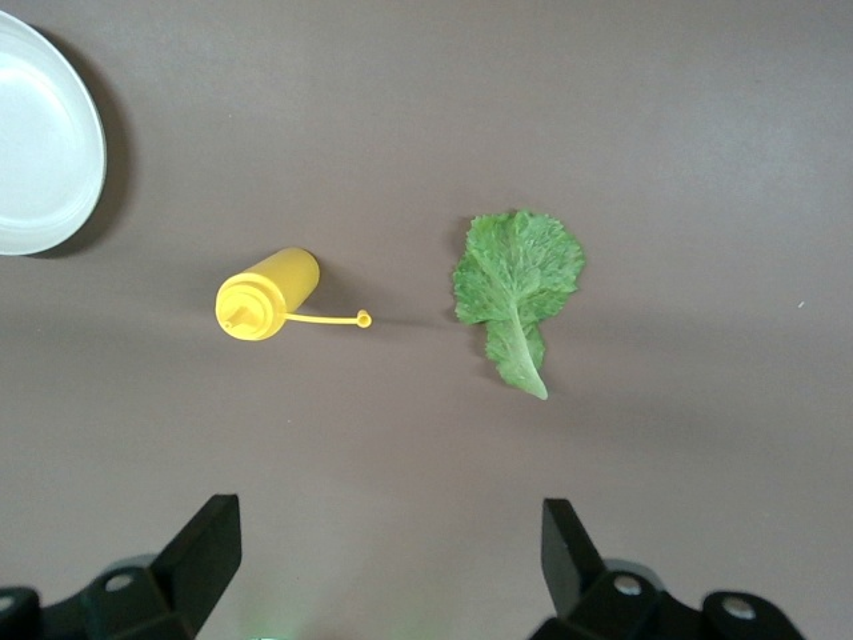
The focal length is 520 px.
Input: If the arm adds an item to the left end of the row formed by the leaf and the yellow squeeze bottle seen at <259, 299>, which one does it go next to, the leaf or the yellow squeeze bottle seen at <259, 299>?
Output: The yellow squeeze bottle
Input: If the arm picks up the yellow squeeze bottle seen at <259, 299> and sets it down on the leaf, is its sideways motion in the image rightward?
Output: Yes
